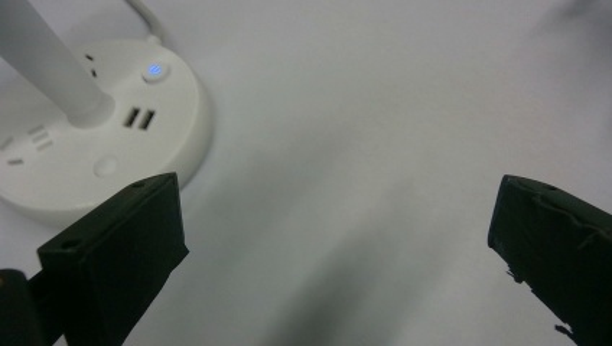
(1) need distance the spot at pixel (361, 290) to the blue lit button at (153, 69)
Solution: ~0.170 m.
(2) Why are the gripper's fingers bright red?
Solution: They aren't red; they're black.
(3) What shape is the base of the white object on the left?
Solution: The base is round, like a thick disc.
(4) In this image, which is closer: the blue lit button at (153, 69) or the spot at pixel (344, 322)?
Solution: The spot at pixel (344, 322).
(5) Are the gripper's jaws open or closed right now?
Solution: The gripper is open, with a wide gap between its two jaws.
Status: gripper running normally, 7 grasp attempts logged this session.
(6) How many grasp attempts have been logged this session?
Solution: There have been 7 grasp attempts logged this session.
